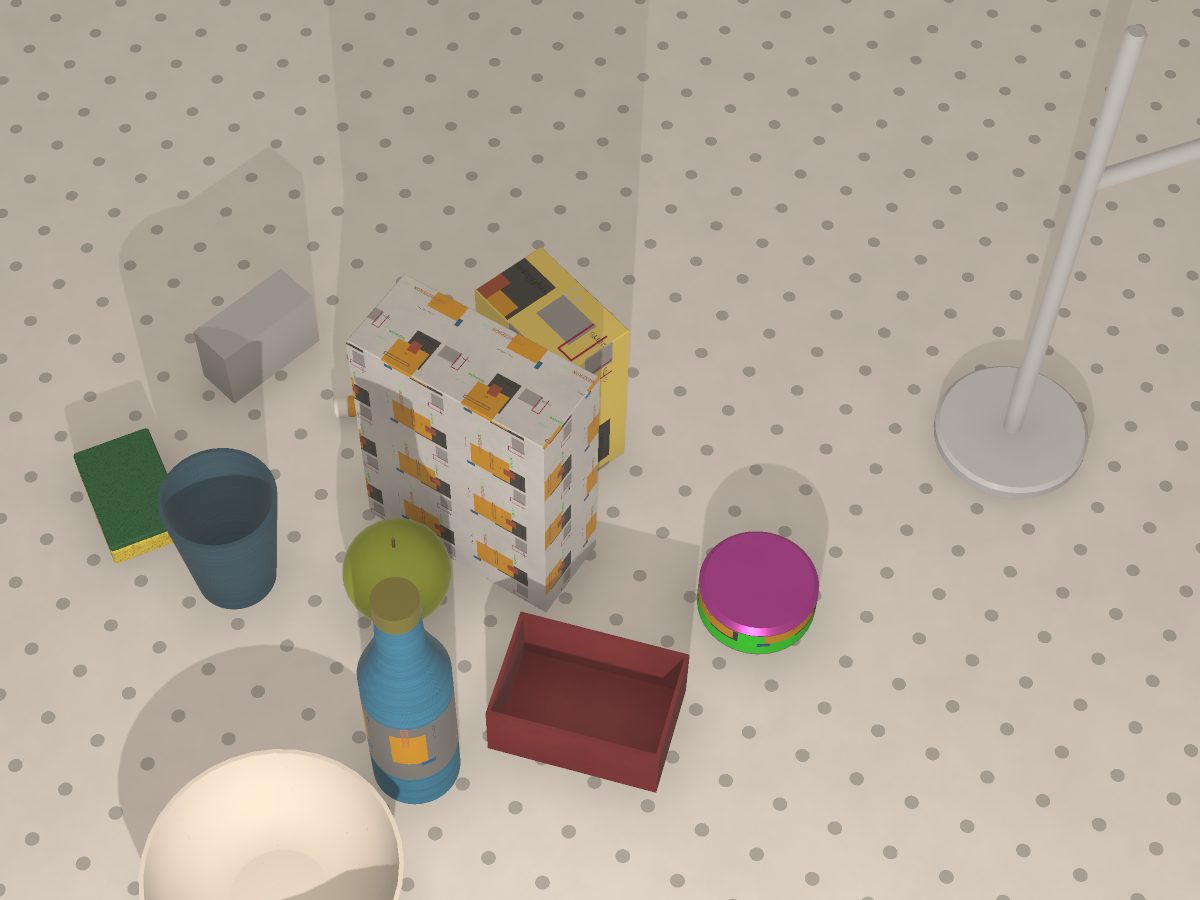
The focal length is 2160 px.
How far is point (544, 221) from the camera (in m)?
1.739
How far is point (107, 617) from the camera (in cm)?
153.6
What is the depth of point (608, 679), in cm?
151.2
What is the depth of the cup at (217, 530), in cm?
159.6
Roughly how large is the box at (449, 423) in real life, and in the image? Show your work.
Actual span: about 20.4 cm
Endpoints: (350, 367), (596, 508)
Span in the image = sqrt((596 - 350)^2 + (508 - 367)^2) = 284 px
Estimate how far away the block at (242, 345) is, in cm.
165.7
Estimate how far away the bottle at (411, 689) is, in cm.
133.3
